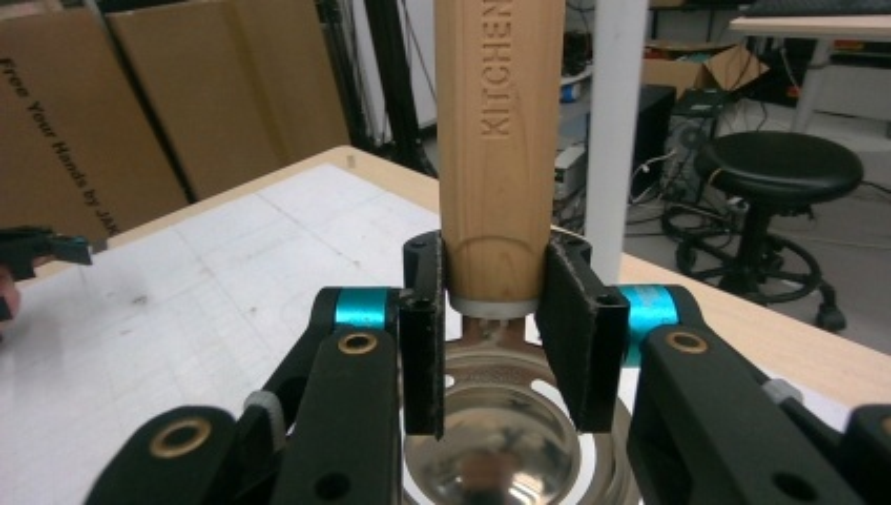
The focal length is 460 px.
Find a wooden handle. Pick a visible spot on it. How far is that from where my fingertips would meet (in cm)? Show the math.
Where the fingertips would meet: pixel (481, 287), depth: about 11.2 cm
Wooden handle: pixel (499, 36), depth: about 8.6 cm
Ahead = object depth - fingertip depth = 8.6 - 11.2 = -2.6 cm
Right of the fingertips: about 0.1 cm
Down from the fingertips: about -4.9 cm
Distance = sqrt(ahead^2 + right^2 + down^2) = sqrt((-2.6)^2 + 0.1^2 + (-4.9)^2) = 5.5 cm
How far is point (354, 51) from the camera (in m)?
1.806
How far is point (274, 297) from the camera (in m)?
0.496
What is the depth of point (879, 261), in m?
1.350
